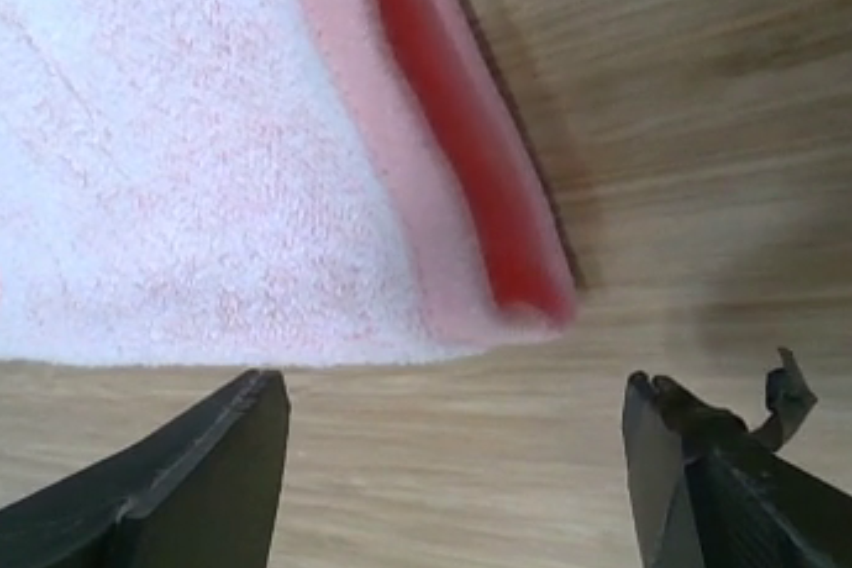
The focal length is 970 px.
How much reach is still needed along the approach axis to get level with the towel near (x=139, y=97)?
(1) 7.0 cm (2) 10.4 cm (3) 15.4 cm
(1) 7.0 cm
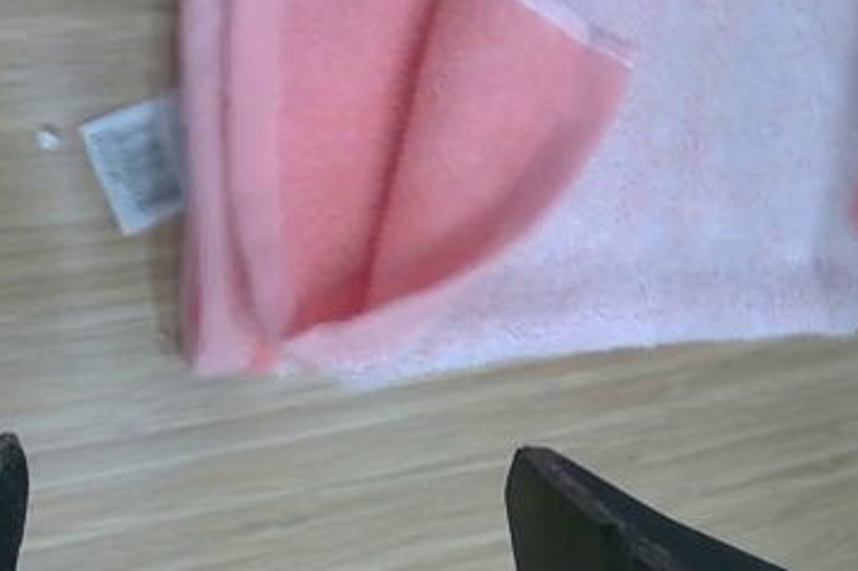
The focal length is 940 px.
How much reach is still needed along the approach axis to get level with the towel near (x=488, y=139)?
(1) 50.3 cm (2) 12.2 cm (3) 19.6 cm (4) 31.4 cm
(2) 12.2 cm
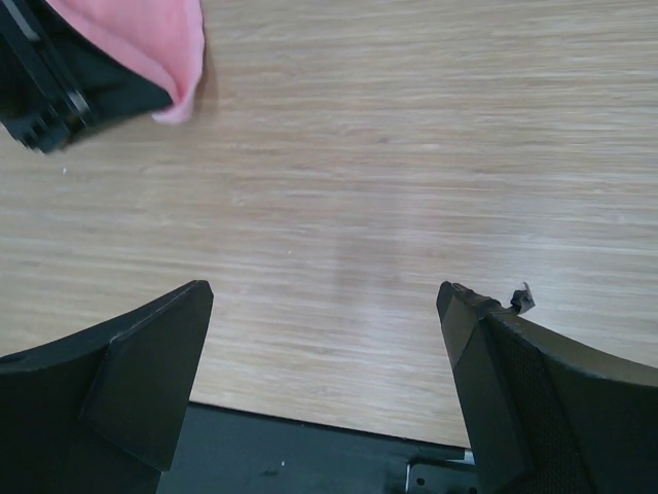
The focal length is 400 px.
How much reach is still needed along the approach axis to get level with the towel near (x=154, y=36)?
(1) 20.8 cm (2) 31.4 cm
(2) 31.4 cm
